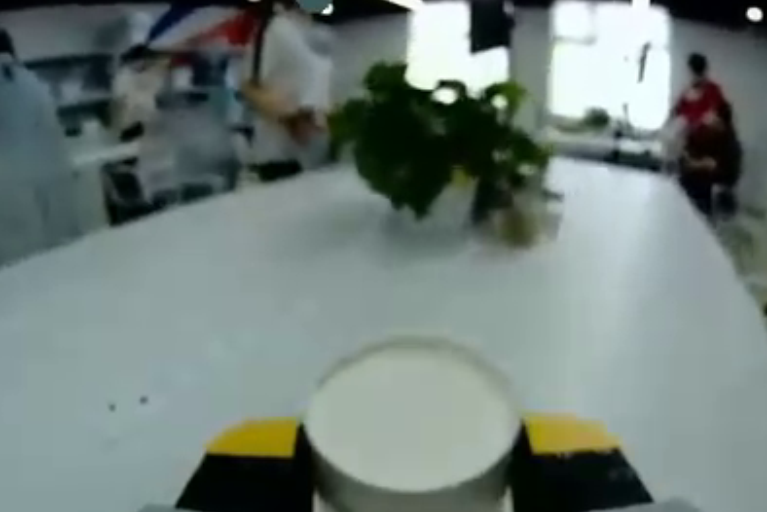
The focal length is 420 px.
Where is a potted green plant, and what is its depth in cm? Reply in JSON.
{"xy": [433, 145], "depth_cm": 61.5}
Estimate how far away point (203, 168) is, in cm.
221.8
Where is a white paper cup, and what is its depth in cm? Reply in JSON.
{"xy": [411, 489], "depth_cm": 7.3}
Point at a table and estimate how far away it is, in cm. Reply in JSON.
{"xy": [84, 347], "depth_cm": 36.3}
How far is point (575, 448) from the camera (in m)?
0.079
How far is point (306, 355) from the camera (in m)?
0.396
